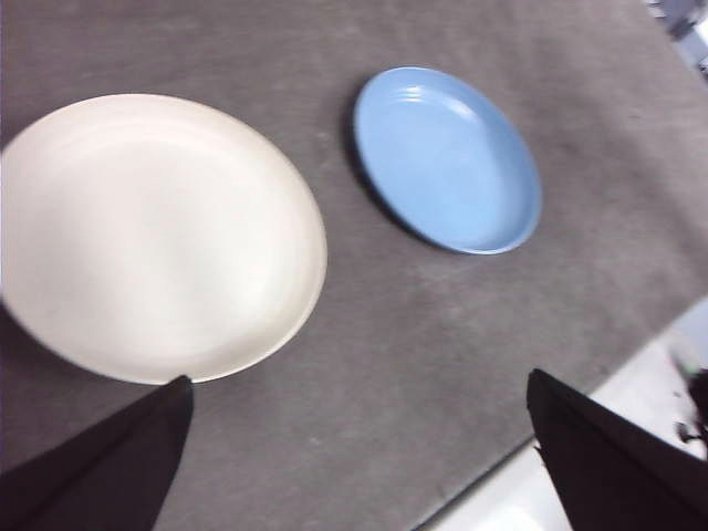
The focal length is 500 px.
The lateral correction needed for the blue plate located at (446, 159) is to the right.
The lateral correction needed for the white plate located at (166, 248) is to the left.
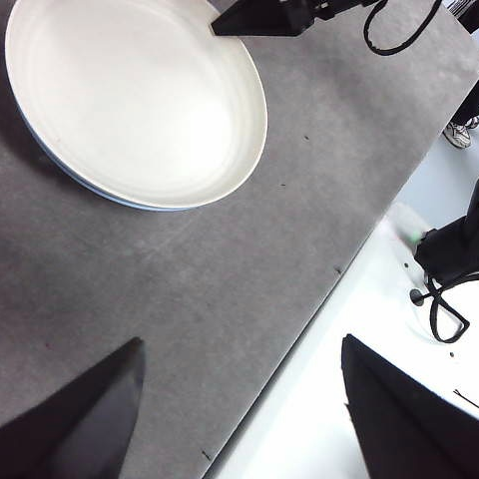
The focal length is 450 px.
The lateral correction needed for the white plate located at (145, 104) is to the left.
